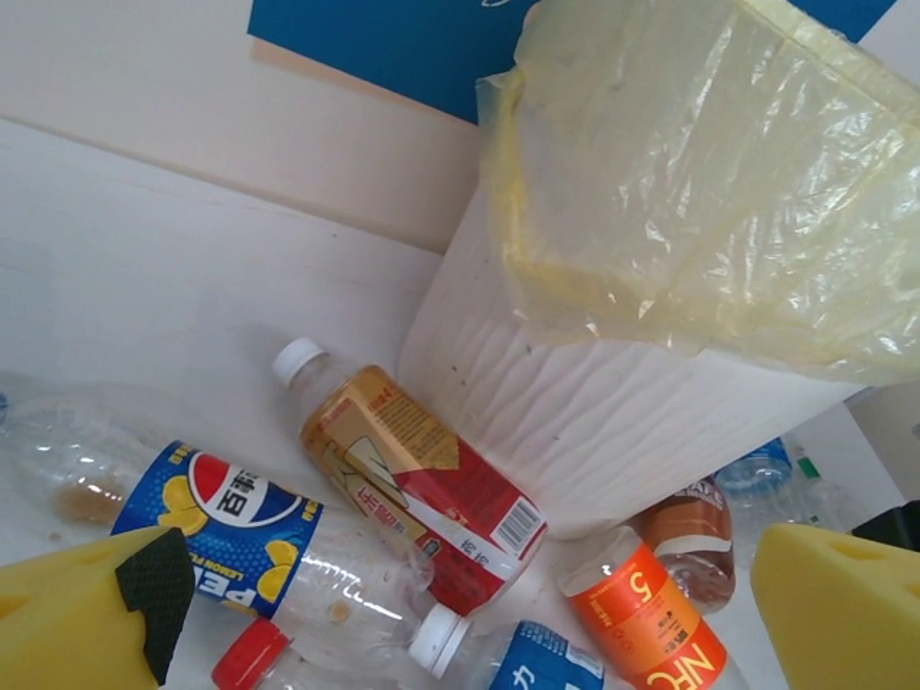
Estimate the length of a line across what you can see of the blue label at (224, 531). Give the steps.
Actual size ≈ 7.5 cm
Opposite edges: (133, 490), (297, 565)
Size in the image = √((297 - 133)² + (565 - 490)²) = 180 px
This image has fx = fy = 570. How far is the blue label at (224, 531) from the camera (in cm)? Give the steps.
Distance from the camera = focal length · actual size / size in the image = 570 · 7.5 / 180 = 23.8 cm
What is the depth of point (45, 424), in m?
0.24
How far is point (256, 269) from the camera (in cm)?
42.0
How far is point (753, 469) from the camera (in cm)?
45.2
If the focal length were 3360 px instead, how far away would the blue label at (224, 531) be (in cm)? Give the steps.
Distance from the camera = focal length · actual size / size in the image = 3360 · 7.5 / 180 = 140.0 cm
